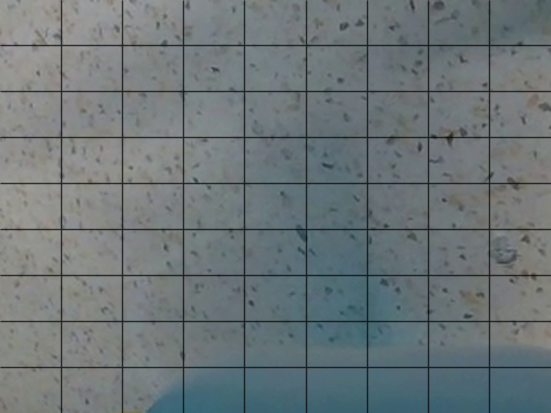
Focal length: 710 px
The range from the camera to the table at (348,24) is 7 in.
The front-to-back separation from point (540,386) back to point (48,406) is 12 in.
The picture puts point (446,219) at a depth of 7 in.
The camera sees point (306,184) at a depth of 8 in.
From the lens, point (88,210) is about 11 in away.
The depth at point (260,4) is 7 in.
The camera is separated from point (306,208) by 8 in.
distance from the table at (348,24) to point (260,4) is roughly 1 in
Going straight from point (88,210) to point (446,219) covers 6 in.
